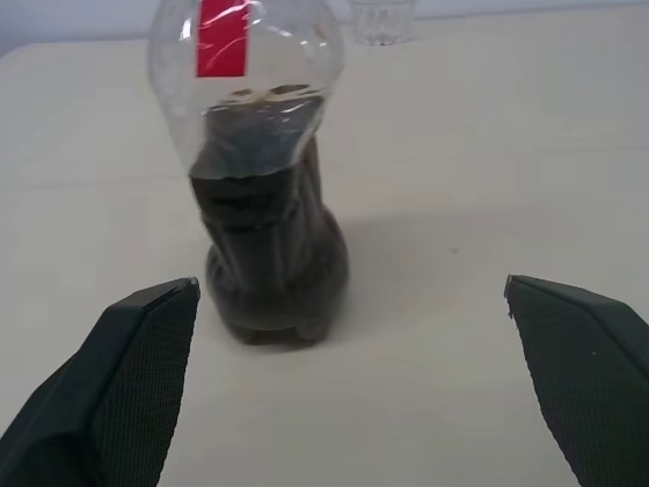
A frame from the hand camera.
the dark brown drink seen at column 272, row 234–the spot at pixel column 328, row 240 distance - 3.6 cm
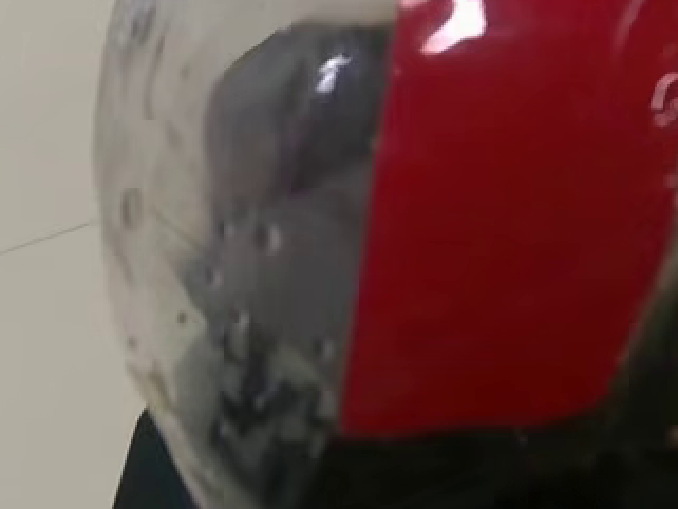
the spot at pixel column 567, row 77–the spot at pixel column 554, row 102 distance - 0.3 cm
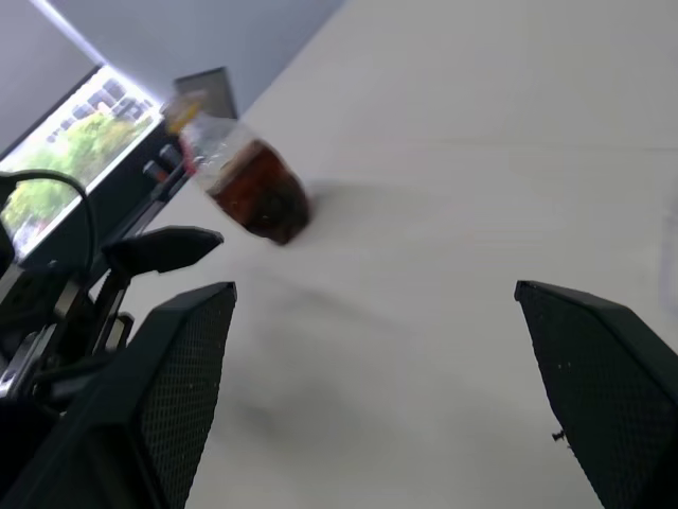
the dark drink seen at column 260, row 197–the spot at pixel column 197, row 168 distance - 5.6 cm
